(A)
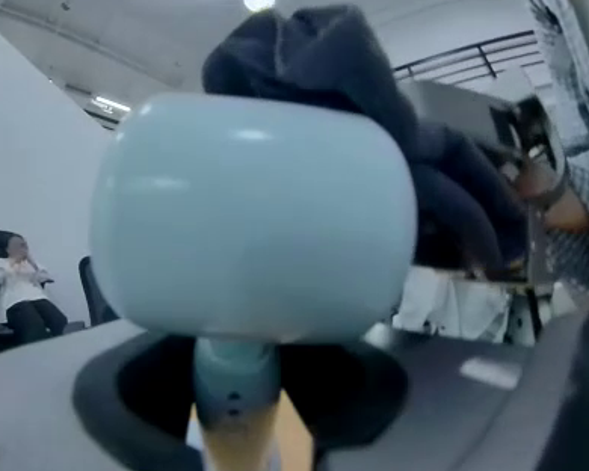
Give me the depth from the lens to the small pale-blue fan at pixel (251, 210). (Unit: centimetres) 6
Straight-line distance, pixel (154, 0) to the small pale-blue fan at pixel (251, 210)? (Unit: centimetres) 479
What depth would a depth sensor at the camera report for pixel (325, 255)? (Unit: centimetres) 6
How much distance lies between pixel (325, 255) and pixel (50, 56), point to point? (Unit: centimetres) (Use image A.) 628
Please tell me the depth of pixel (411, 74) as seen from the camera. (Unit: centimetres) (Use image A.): 271
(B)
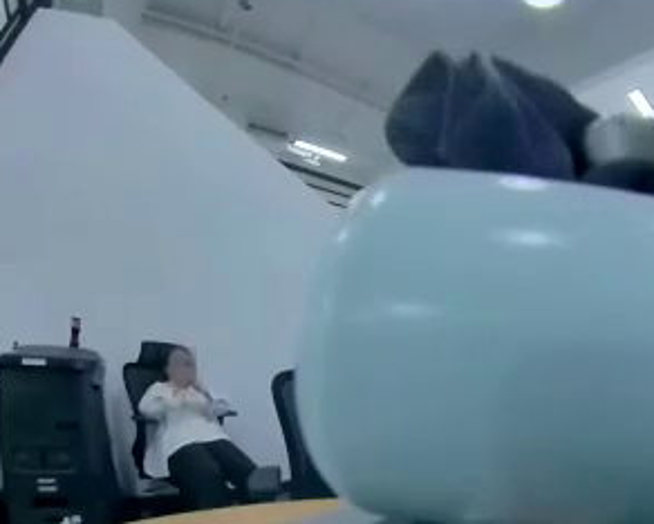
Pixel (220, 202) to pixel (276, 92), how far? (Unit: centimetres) 363
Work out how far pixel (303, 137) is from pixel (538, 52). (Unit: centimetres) 398
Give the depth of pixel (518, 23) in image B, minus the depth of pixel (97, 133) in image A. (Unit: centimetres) 154
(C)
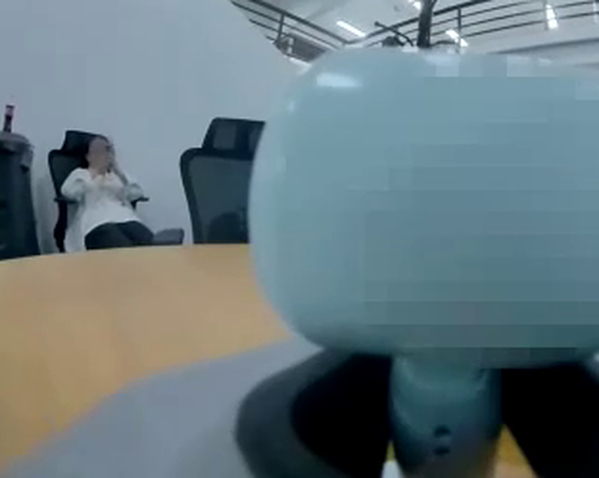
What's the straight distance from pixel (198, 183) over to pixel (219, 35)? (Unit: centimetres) 175
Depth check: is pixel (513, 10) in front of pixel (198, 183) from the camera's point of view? No
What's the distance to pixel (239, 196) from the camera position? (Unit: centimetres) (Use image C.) 127
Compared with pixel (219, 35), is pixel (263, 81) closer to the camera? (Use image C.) No
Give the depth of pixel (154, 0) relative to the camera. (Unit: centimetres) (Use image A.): 204
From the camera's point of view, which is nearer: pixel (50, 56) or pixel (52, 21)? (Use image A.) pixel (52, 21)
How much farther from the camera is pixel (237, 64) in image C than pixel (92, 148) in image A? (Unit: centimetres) 71
